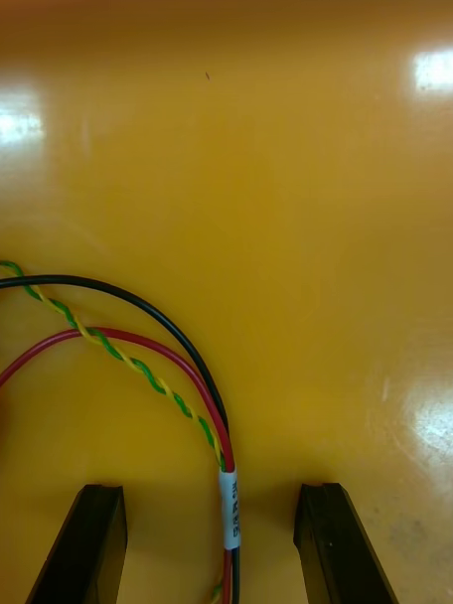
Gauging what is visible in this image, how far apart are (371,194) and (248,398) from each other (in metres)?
0.052

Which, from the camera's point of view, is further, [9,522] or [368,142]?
[9,522]

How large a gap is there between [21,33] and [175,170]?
3.7cm

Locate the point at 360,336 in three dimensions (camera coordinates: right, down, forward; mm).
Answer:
(30, 8, 88)

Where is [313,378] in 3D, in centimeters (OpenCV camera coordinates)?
(2.0, 1.8, 9.1)

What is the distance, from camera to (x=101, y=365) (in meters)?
0.090

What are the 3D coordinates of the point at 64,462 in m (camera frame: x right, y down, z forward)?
(-0.041, 0.041, 0.097)

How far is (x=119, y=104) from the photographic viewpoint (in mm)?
75

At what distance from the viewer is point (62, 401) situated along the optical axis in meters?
0.092

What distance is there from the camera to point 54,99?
2.93 inches

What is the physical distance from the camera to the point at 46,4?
2.75 inches

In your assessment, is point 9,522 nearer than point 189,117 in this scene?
No

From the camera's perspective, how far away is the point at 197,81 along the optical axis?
0.074 meters

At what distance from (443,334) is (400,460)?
0.034 m

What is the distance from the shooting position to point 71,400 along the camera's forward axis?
0.302 feet

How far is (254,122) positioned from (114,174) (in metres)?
0.029

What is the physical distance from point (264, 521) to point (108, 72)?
11.0 centimetres

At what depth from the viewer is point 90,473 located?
9.8cm

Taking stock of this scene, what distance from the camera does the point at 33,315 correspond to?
86 millimetres

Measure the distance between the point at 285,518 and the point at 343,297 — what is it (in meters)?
0.061
